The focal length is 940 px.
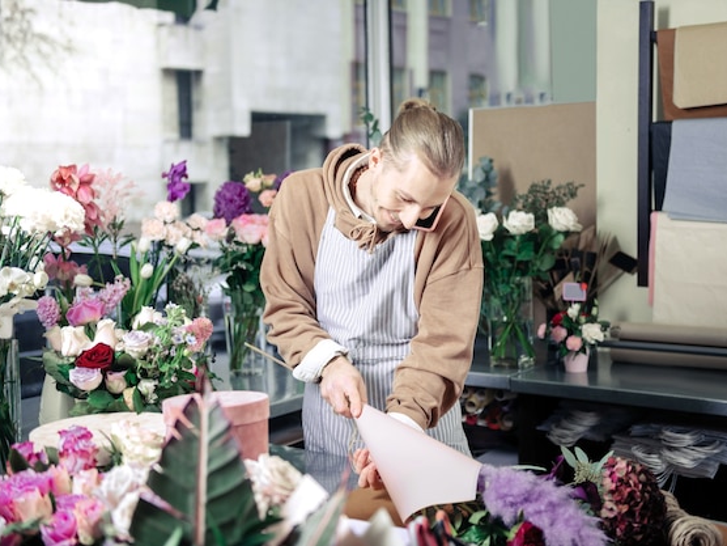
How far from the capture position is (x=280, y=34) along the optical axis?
3669 mm

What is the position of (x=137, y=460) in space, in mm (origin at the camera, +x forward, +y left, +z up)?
(1063, 254, -210)

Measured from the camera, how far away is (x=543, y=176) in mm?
3358

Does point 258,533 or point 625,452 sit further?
point 625,452

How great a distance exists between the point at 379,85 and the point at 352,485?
2.74m

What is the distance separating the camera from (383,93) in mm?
4070

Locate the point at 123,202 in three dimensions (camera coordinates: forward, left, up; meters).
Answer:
(2.35, 0.60, 0.18)

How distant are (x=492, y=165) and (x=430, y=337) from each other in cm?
154

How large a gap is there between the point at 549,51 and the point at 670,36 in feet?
2.18

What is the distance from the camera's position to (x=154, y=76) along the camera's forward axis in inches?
128

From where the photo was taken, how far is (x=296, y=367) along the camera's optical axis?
1.97 metres

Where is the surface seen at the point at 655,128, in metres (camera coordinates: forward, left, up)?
(2.93, -0.91, 0.45)

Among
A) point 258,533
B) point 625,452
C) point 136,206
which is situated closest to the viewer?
point 258,533

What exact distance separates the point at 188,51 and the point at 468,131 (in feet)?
3.66

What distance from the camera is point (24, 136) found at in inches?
113

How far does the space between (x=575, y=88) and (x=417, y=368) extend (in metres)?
1.84

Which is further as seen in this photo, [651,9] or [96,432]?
[651,9]

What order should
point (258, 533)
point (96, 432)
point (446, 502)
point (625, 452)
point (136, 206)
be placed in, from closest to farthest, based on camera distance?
point (258, 533) < point (446, 502) < point (96, 432) < point (625, 452) < point (136, 206)

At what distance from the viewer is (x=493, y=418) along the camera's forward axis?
3141mm

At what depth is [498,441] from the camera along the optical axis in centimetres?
315

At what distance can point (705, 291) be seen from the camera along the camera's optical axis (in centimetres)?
285

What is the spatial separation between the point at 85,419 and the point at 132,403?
0.41ft

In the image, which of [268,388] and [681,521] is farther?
[268,388]
